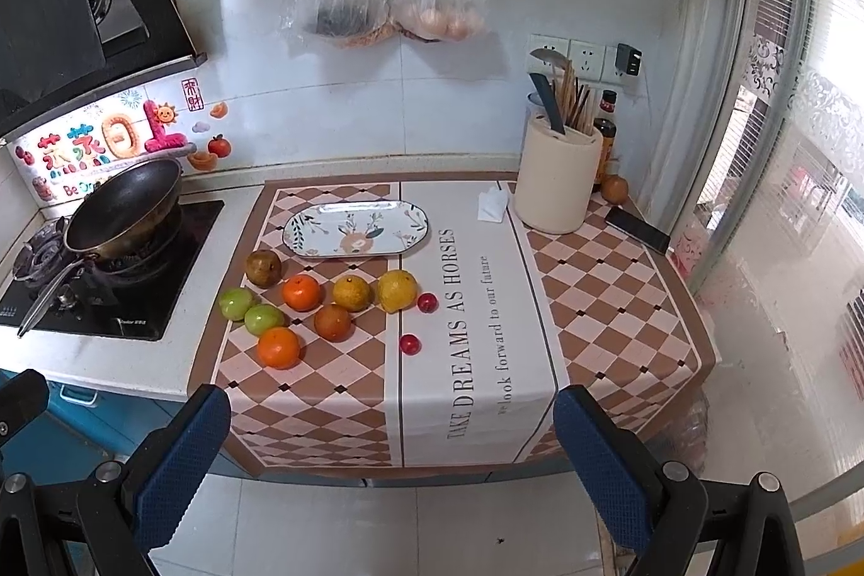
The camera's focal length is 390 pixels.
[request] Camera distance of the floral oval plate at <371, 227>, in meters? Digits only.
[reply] 0.749
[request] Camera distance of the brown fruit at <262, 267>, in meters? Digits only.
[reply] 0.630
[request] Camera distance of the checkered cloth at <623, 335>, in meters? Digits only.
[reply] 0.552
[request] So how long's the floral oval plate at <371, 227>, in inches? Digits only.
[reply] 11.0
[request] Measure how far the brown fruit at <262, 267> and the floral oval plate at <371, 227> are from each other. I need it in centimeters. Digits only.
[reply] 22.6
